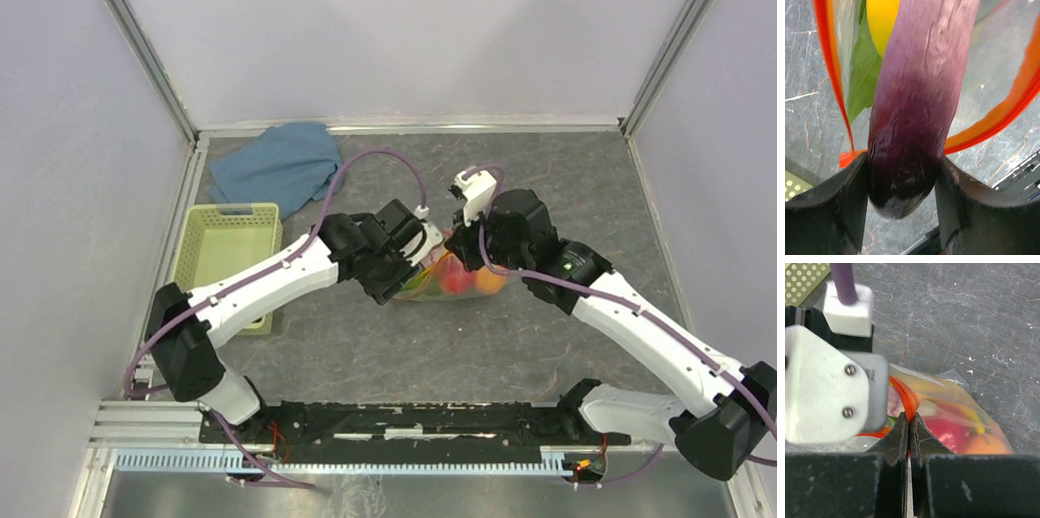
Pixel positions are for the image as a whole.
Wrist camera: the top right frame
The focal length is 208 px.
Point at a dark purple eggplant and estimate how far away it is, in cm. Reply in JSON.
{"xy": [918, 106], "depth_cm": 9.7}
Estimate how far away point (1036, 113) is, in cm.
26.1
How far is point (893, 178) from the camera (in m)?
0.11
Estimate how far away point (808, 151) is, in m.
0.33
